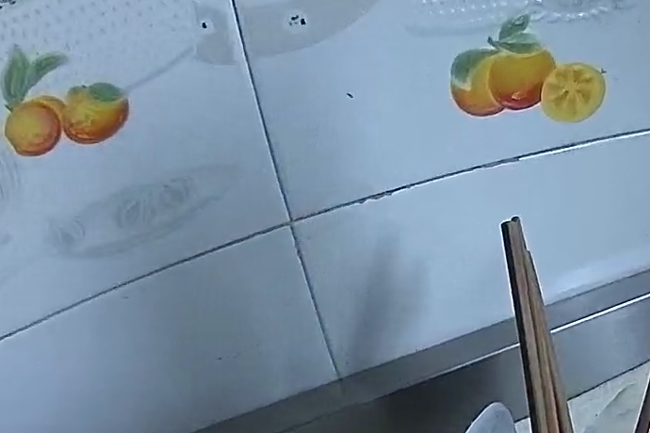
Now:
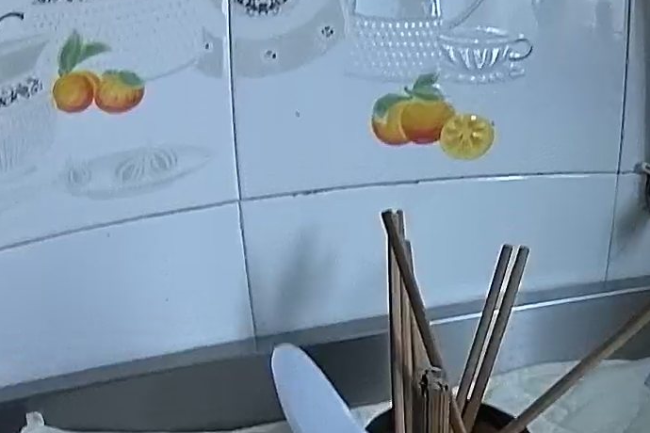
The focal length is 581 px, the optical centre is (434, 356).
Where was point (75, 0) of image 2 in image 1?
[6, 6]
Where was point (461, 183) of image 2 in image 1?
[571, 151]
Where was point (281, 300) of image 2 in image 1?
[364, 331]
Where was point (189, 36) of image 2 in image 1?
[177, 16]
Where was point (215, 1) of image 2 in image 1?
out of view
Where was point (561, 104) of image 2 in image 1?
out of view
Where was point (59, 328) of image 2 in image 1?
[94, 413]
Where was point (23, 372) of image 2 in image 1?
out of view
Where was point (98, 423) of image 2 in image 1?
out of view
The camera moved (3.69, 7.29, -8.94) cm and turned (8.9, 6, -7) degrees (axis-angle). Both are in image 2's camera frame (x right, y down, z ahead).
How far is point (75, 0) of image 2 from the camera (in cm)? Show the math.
Match in image 1: (6, 6)
Lens distortion: too large to triangulate
Estimated depth: about 26.5 cm
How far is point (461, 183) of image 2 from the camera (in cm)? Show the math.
Match in image 1: (571, 151)
Lens distortion: too large to triangulate
Estimated depth: about 43.8 cm
